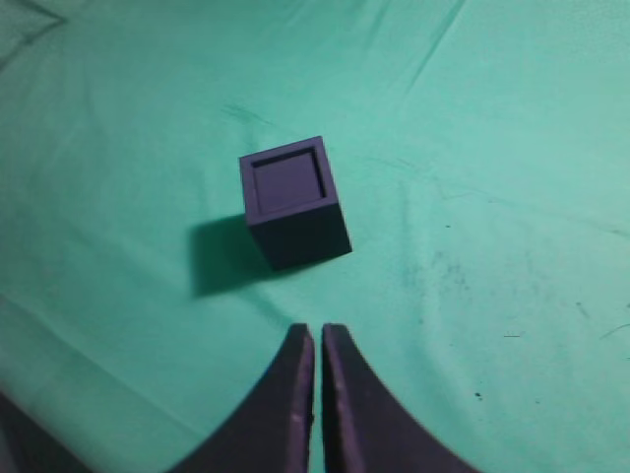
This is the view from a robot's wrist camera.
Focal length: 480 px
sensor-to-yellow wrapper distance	not in this picture
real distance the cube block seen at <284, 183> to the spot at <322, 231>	53 mm
